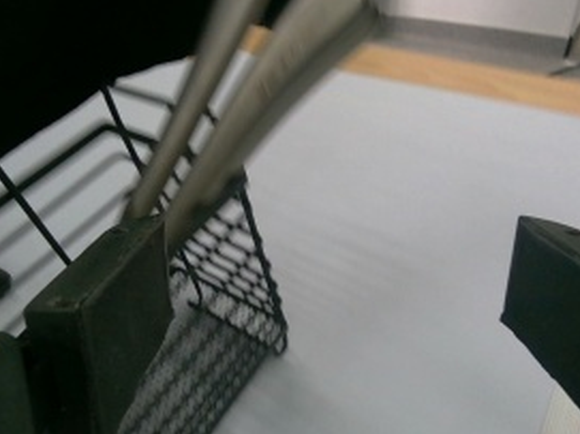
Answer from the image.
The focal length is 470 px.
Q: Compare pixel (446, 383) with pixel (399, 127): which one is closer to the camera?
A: pixel (446, 383)
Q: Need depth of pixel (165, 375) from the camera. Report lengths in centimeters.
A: 25.3 centimetres
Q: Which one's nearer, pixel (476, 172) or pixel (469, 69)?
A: pixel (476, 172)
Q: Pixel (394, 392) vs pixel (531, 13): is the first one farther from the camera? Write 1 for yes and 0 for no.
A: 0
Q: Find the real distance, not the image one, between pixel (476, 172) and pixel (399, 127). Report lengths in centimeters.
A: 7.9 centimetres
